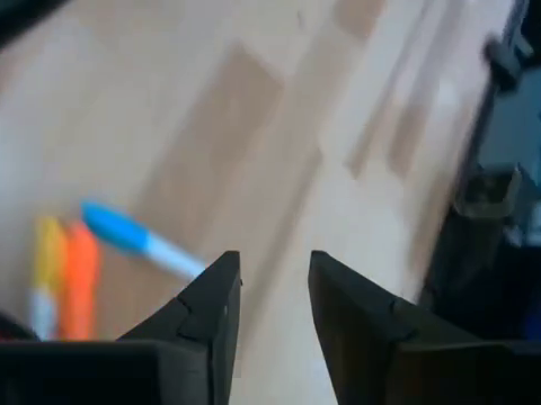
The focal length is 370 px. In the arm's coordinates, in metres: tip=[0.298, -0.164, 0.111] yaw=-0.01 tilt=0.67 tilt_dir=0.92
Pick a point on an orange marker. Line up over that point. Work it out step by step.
Orange marker: at (81, 257)
Spot straight below the gripper: (179, 269)
Gap right in the picture ≈ -0.053 m
Gap up in the picture ≈ 0.006 m
Picture right, in the arm's axes = (cos(yaw), sin(yaw)) = (cos(-0.01), sin(-0.01)) = (1.000, -0.010)
Picture up, in the arm's axes = (-sin(yaw), cos(yaw)) = (0.010, 1.000)
Move = gap right × picture right + gap up × picture up = -0.053 × (1.000, -0.010) + 0.006 × (0.010, 1.000) = (-0.053, 0.007) m
New position = tip + move = (0.298, -0.164) + (-0.053, 0.007) = (0.245, -0.157) m
Length of the move = √((-0.053)² + 0.007²) = 0.053 m
Lined up before the move (within 0.02 m)? 0.053 ≥ 0.02, so no
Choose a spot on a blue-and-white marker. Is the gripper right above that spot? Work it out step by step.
Blue-and-white marker: at (117, 230)
Spot straight below the gripper: (179, 269)
Gap right in the picture ≈ -0.036 m
Gap up in the picture ≈ 0.021 m
Picture right, in the arm's axes = (cos(yaw), sin(yaw)) = (cos(-0.01), sin(-0.01)) = (1.000, -0.010)
Picture up, in the arm's axes = (-sin(yaw), cos(yaw)) = (0.010, 1.000)
Move = gap right × picture right + gap up × picture up = -0.036 × (1.000, -0.010) + 0.021 × (0.010, 1.000) = (-0.036, 0.021) m
New position = tip + move = (0.298, -0.164) + (-0.036, 0.021) = (0.262, -0.143) m
Length of the move = √((-0.036)² + 0.021²) = 0.042 m
Lined up (within 0.02 m)? 0.042 ≥ 0.02, so no
